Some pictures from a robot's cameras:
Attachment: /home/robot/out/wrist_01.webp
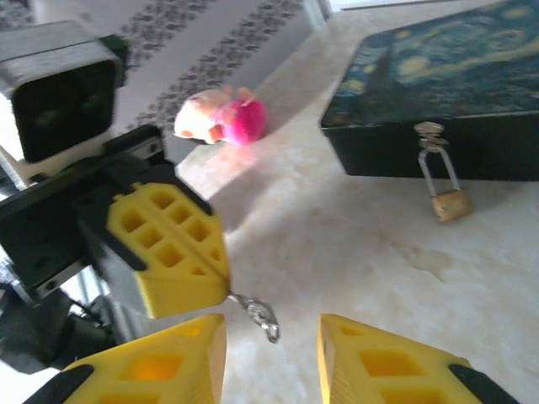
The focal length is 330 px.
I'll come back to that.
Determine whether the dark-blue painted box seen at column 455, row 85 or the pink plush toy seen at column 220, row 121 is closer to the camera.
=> The dark-blue painted box
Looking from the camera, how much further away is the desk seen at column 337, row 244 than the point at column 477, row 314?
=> 108 millimetres
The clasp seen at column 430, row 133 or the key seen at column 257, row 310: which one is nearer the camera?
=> The key
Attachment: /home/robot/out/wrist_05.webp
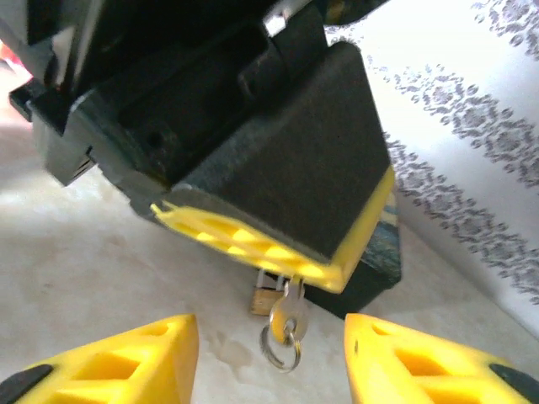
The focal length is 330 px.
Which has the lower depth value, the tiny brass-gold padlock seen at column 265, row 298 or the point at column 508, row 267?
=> The tiny brass-gold padlock seen at column 265, row 298
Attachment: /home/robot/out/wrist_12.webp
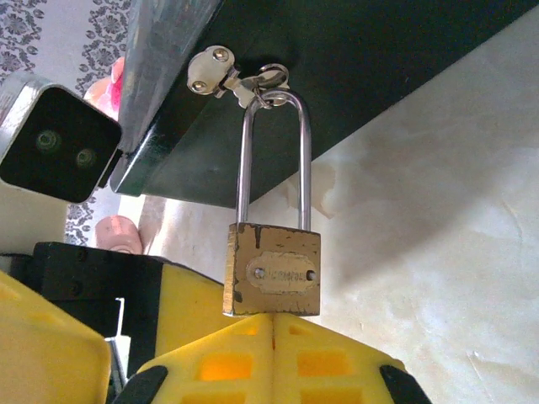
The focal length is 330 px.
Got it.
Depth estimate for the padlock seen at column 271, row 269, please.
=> 94 millimetres
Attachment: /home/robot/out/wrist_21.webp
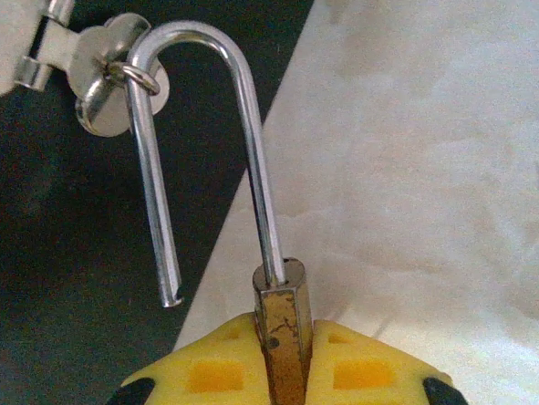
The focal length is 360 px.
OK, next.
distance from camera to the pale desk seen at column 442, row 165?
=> 94 millimetres
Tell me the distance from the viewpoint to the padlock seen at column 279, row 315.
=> 76 millimetres
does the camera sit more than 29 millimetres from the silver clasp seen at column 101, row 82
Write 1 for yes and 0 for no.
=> 1
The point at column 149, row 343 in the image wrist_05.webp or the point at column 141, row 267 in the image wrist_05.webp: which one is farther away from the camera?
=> The point at column 141, row 267 in the image wrist_05.webp
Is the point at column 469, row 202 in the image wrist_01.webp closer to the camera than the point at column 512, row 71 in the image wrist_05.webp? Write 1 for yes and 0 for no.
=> 1
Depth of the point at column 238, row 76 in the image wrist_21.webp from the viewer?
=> 74 millimetres
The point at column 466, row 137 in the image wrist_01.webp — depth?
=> 295 millimetres
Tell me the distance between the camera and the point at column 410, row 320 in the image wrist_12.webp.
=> 122 millimetres
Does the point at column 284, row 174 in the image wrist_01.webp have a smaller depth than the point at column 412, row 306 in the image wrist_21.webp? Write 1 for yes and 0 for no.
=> 0
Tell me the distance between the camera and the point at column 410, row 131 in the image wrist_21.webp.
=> 98 millimetres
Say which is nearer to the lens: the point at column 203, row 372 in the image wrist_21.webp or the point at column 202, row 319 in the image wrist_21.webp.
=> The point at column 203, row 372 in the image wrist_21.webp
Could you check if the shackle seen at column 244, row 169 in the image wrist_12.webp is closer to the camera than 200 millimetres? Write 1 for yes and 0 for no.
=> 1
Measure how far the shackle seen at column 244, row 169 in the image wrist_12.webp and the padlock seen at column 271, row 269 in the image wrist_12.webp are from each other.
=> 33 millimetres
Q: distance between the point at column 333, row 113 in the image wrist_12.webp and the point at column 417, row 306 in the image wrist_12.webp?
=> 85 millimetres
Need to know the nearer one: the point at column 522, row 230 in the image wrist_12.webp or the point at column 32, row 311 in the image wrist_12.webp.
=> The point at column 32, row 311 in the image wrist_12.webp
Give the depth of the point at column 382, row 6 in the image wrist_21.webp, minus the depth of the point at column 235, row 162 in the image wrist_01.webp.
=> -471 millimetres
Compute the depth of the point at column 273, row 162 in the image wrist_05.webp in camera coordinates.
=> 65 millimetres
